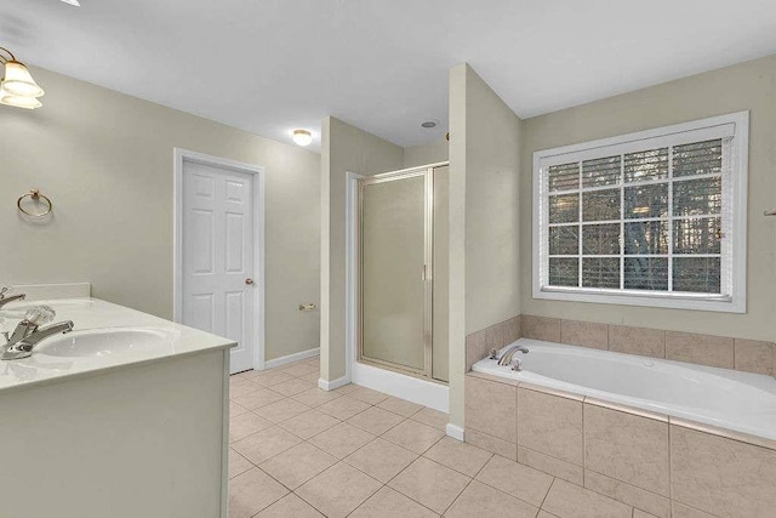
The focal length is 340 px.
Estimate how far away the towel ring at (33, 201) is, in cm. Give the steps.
Endpoints: (16, 204), (53, 204)
Actual size ≈ 24.1 cm
Apparent size = 53 − 16 = 37 px
Depth = focal length × actual size ÷ apparent size = 340 × 24.1 ÷ 37 = 221.5 cm
